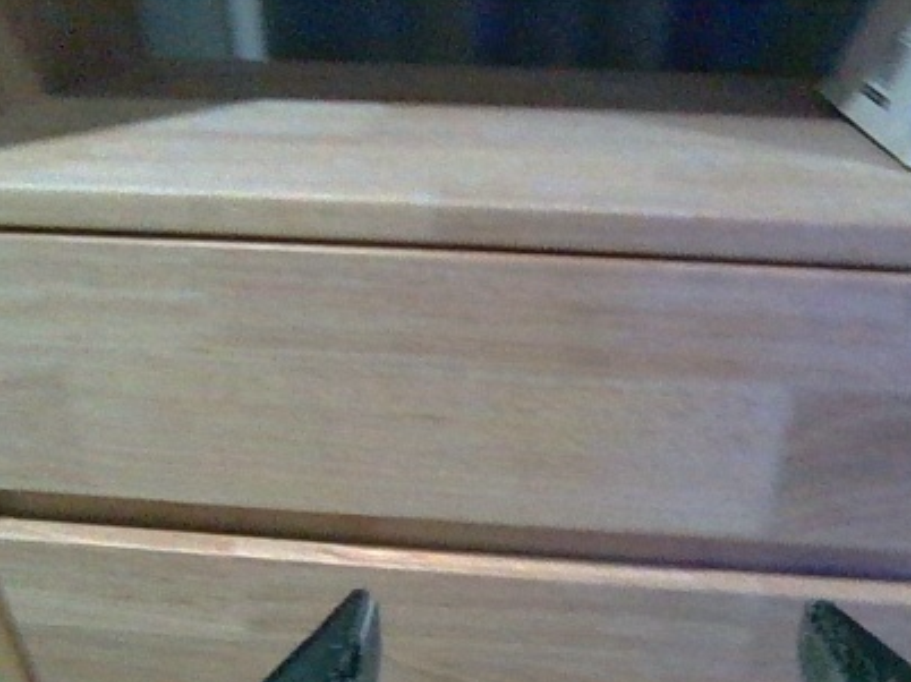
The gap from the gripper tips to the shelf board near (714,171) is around 327mm.
